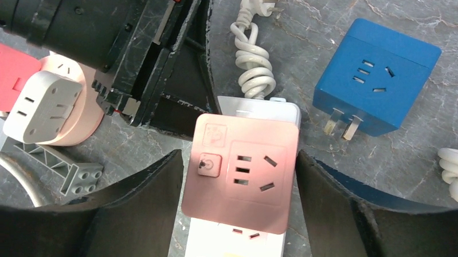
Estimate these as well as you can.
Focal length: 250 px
(1) From the camera's view, does the blue adapter add to the count of things on the gripper's right side?
Solution: yes
(2) Of the white power strip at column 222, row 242 or the blue adapter, which one would someone be wrong to call the one on the right in this photo?
Solution: the white power strip
